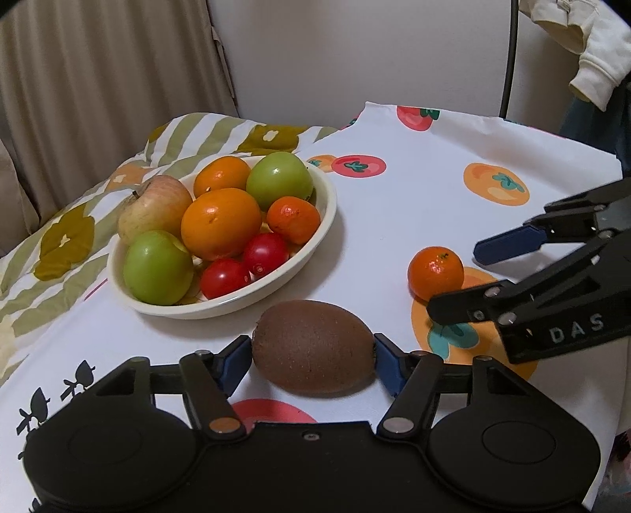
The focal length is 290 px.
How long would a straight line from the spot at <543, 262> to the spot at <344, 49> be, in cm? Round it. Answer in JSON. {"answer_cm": 92}
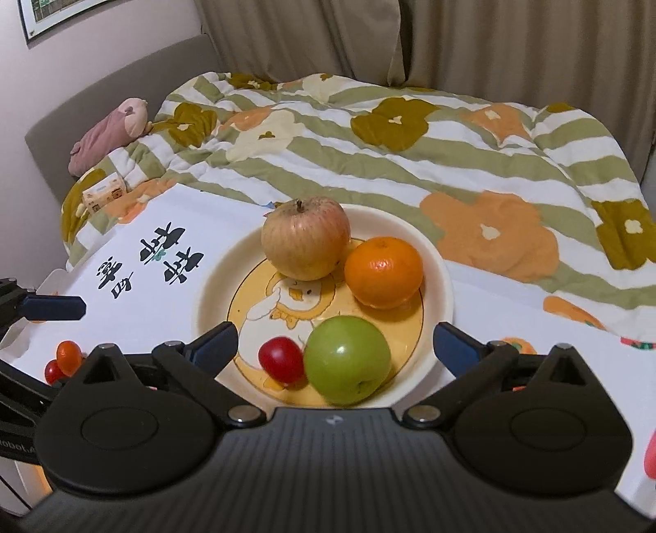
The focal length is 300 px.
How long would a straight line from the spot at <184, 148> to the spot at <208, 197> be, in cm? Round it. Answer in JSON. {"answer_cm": 71}
